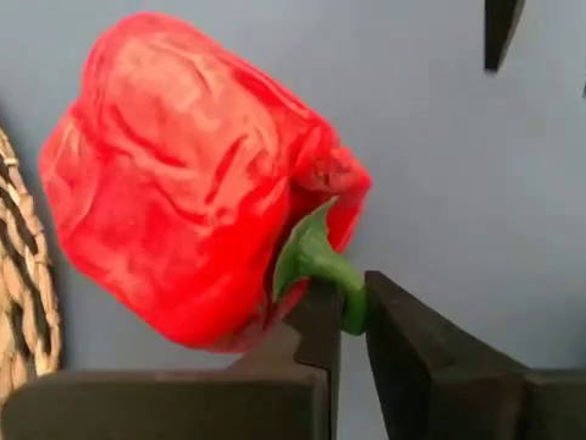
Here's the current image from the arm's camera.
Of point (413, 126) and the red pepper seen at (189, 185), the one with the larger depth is point (413, 126).
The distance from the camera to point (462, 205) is 14.7 cm.
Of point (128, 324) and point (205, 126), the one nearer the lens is point (205, 126).
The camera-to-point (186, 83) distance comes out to 9.2 cm.
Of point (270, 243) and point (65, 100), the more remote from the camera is point (65, 100).
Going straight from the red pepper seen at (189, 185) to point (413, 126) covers 10.4 cm.
